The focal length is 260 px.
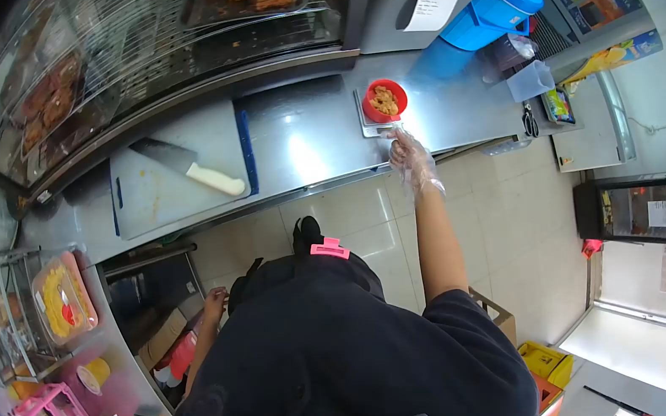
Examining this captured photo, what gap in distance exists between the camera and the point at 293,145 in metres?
0.569

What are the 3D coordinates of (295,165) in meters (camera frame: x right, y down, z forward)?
(-0.085, -0.095, 0.576)

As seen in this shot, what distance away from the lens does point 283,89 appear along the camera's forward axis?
539 millimetres

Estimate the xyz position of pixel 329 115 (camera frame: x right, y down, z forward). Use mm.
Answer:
(-9, -215, 574)

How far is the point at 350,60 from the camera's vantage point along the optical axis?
46.1cm

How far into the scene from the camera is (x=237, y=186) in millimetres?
475

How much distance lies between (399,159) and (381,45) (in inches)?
12.16

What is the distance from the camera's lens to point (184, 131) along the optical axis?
0.490 m

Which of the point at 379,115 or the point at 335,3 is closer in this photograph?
the point at 335,3

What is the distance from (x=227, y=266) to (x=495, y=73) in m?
1.515

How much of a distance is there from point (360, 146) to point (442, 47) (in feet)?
1.350

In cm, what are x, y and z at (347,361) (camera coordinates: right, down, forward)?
(1.2, 13.7, 20.2)

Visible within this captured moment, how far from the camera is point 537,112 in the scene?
69.0 centimetres

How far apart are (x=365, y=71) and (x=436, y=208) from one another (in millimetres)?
434

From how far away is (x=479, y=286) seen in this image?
1499mm

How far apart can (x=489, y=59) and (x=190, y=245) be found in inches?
62.12

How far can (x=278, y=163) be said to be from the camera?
1.853 ft

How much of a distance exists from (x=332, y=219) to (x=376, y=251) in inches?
11.97

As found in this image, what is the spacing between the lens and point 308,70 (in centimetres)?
48.2
